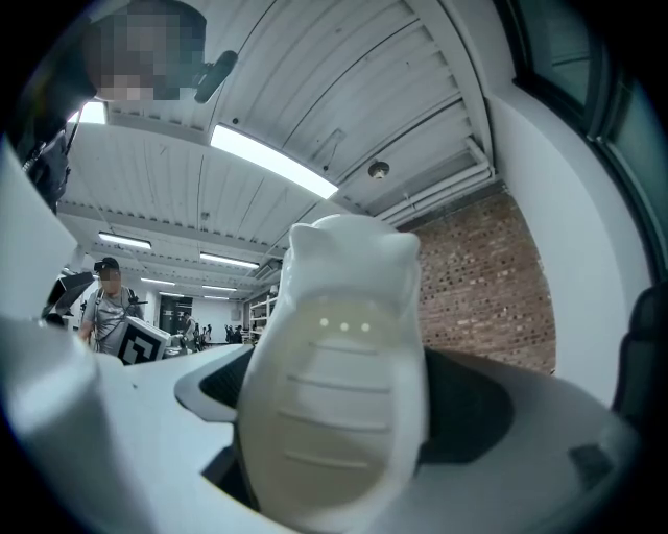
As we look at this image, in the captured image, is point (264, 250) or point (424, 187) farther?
point (264, 250)

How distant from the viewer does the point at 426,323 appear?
5.555 ft

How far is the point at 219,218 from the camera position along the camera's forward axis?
205.1 centimetres

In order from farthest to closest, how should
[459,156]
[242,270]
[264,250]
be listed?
1. [242,270]
2. [264,250]
3. [459,156]

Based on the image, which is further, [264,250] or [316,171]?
[264,250]

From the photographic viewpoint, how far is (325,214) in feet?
7.73

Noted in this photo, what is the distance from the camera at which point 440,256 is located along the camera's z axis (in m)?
1.69

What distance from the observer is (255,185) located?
162.6 centimetres

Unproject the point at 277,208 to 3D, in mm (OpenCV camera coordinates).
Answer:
(-840, -885, 2071)

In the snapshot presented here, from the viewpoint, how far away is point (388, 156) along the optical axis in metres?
1.44

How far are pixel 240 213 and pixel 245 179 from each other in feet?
2.20

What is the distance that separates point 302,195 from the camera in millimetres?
1913

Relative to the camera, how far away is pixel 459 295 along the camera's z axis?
58.02 inches

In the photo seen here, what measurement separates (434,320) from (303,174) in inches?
81.26

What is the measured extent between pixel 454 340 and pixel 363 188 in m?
2.12

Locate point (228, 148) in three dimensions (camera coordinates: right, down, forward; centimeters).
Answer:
(-81.7, -92.0, 87.3)

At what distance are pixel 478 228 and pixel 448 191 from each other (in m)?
0.54

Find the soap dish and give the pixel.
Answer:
[335,386]
